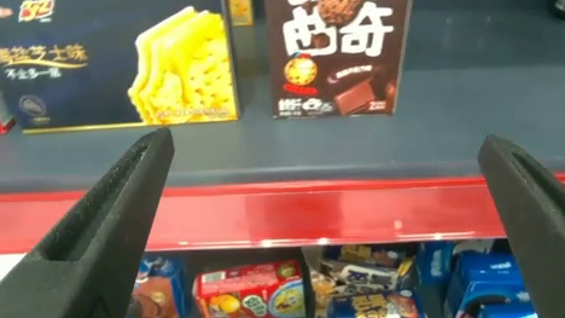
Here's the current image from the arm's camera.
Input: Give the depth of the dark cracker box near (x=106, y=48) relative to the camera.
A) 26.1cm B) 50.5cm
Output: A
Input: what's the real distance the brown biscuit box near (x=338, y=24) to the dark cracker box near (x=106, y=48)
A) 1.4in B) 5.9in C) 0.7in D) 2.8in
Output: B
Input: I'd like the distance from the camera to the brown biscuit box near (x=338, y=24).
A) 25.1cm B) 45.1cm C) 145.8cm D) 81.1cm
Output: A
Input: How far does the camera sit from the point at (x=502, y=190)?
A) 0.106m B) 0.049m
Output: A
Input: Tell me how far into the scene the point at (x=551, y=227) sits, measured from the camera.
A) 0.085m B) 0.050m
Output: A
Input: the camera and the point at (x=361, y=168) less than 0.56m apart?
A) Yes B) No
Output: A
